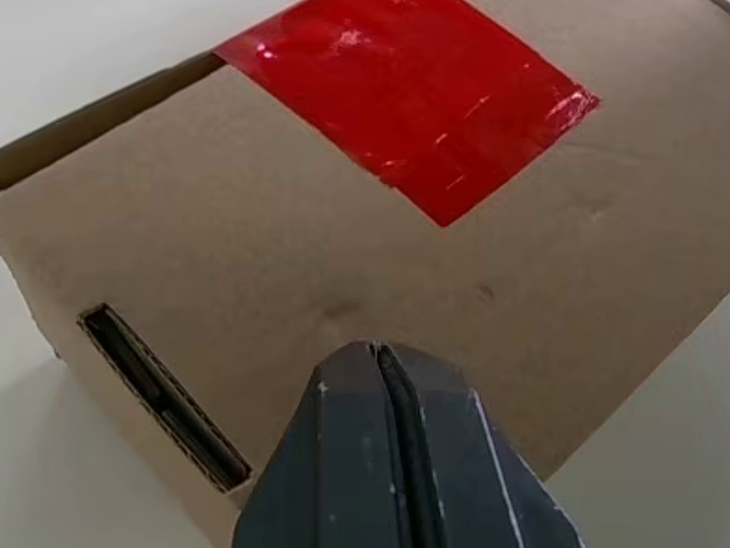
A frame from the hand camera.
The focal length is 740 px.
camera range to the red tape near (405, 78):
136 mm
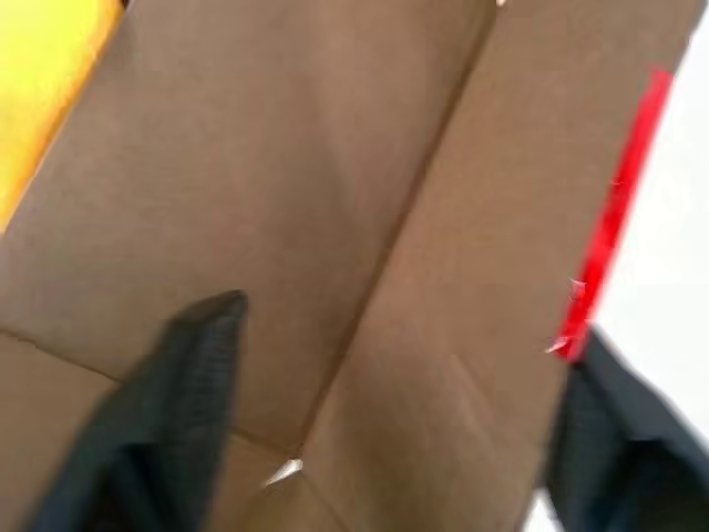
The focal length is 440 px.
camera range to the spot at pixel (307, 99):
134 mm
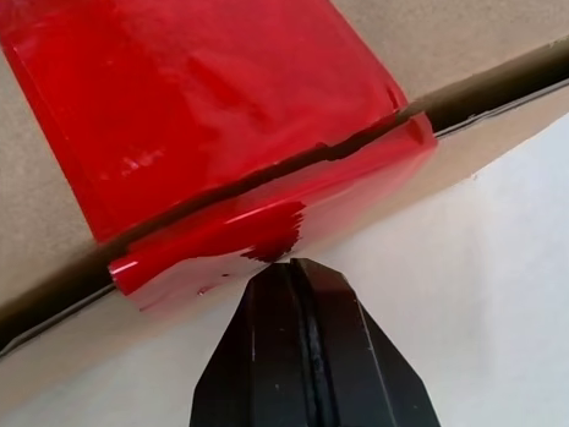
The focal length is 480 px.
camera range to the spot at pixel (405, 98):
71 mm
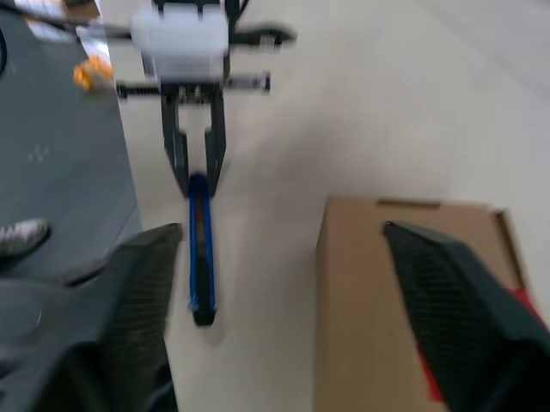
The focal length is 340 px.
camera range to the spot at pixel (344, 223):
178 mm
